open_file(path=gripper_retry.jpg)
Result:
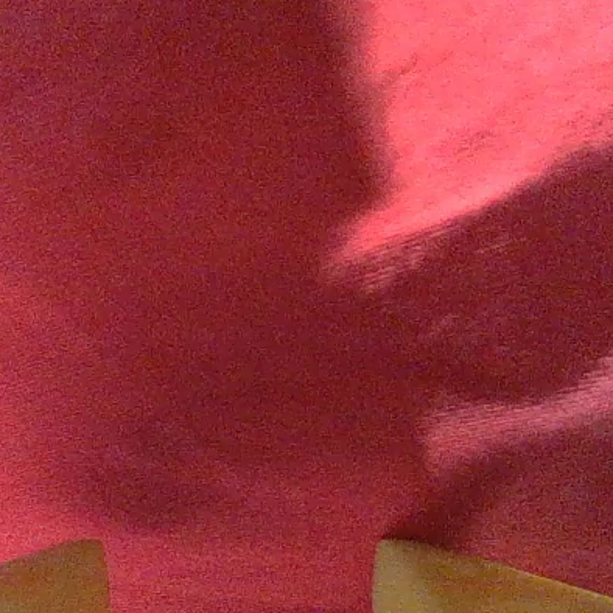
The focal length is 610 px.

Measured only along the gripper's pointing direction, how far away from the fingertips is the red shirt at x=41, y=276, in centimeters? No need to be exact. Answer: 1 cm
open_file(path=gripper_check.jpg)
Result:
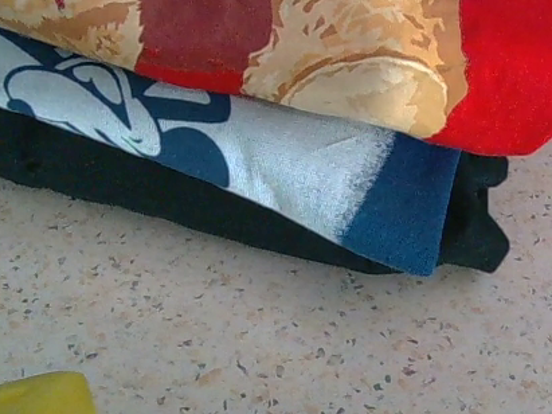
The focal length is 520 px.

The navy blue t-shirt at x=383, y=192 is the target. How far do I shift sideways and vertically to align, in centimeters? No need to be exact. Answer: right by 1 cm, then up by 1 cm
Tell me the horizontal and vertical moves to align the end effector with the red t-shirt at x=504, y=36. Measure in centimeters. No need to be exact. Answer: right by 4 cm, then up by 5 cm
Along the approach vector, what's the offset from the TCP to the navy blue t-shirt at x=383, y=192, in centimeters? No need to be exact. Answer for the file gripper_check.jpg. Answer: 7 cm
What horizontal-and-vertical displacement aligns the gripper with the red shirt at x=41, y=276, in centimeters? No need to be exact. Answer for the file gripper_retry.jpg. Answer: left by 3 cm, then up by 4 cm
